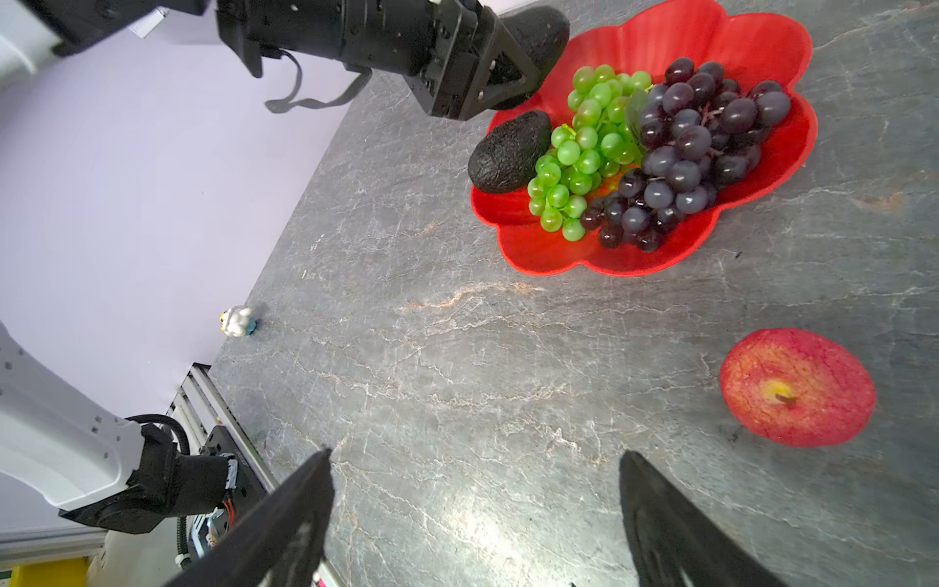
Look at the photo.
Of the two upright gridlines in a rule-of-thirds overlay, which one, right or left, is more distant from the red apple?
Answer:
left
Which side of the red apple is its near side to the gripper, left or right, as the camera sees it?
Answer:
left
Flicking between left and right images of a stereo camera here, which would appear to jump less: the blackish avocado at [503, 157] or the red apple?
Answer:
the blackish avocado
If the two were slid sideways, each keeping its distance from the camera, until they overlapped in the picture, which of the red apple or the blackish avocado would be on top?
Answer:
the red apple
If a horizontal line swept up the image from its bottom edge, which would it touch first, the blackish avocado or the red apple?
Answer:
the red apple
